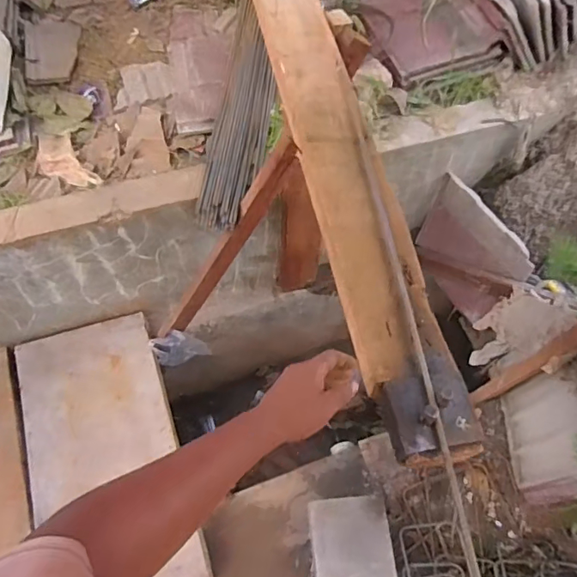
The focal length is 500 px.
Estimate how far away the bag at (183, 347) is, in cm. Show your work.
Edge pixels: (157, 361), (205, 342)
Real size ~ 17.1 cm
Size in pixels = sqrt((205 - 157)**2 + (361 - 342)**2) = 52 px
Distance from the camera = focal length * real size / size in pixels = 500 * 17.1 / 52 = 164.4 cm
